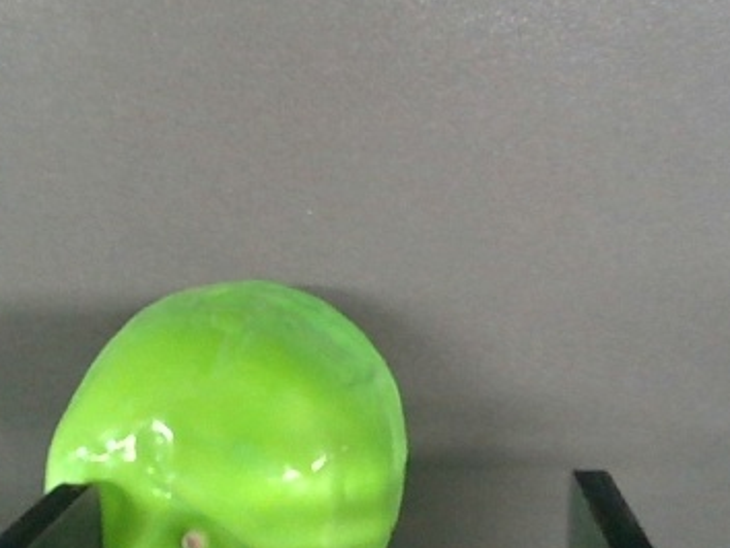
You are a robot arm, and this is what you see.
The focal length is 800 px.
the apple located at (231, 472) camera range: 5.5 inches
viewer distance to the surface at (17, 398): 8.2 inches
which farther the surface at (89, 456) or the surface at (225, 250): The surface at (225, 250)
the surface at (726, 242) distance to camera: 8.0 inches
